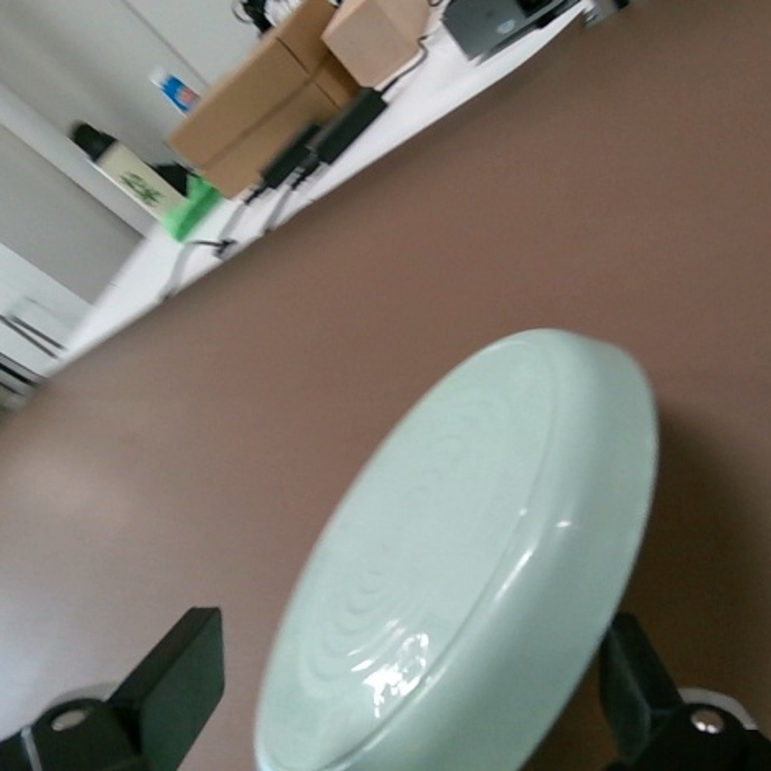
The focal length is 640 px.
Centering the tool tip on the plate near (x=481, y=524) calls for a sideways translation of 1.8 cm right.
